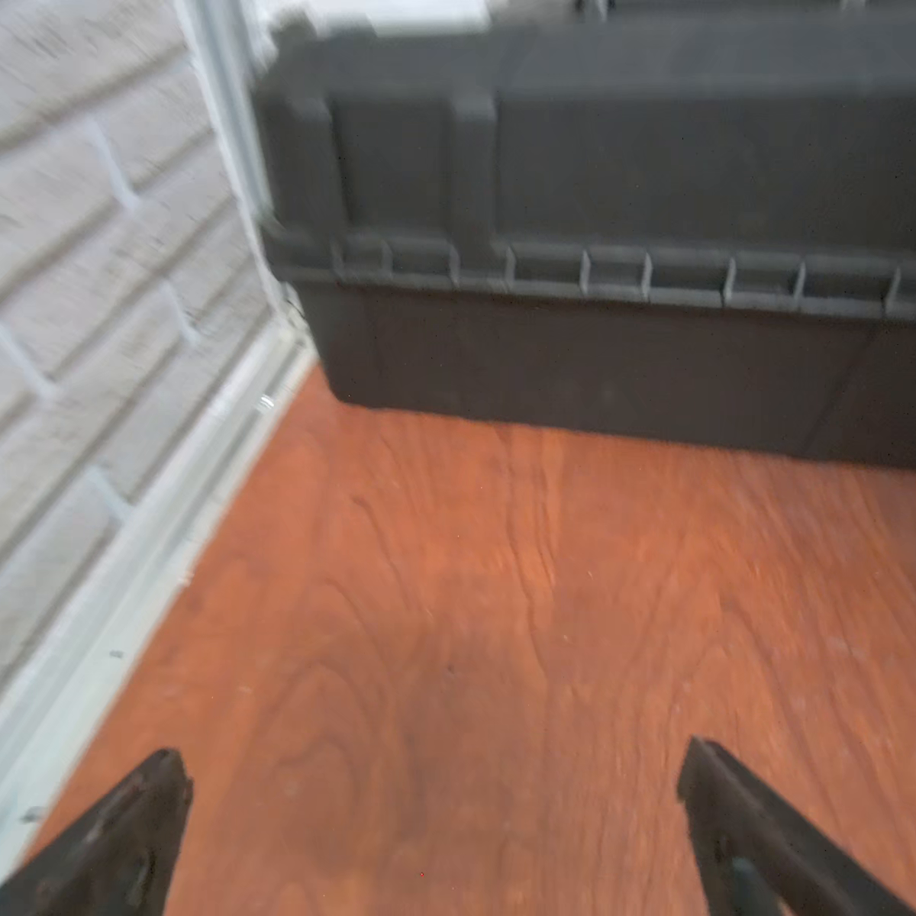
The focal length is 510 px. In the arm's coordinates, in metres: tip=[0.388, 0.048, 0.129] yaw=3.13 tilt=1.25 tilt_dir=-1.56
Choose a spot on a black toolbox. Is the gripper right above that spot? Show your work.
Black toolbox: pixel (804, 230)
Going straight down, the gripper lands at: (467, 872)
Offset right in the picture ≈ 0.137 m
Offset up in the picture ≈ 0.161 m
Picture right, in the arm's axes = (cos(yaw), sin(yaw)) = (cos(3.13), sin(3.13)) = (-1.000, 0.012)
Picture up, in the arm's axes = (-sin(yaw), cos(yaw)) = (-0.012, -1.000)
Move = offset right * picture right + offset up * picture up = 0.137 * (-1.000, 0.012) + 0.161 * (-0.012, -1.000) = (-0.139, -0.159) m
New position = tip + move = (0.388, 0.048) + (-0.139, -0.159) = (0.249, -0.111) m
Distance to move = sqrt((-0.139)^2 + (-0.159)^2) = 0.211 m
Lined up (within 0.02 m)? 0.211 >= 0.02, so no
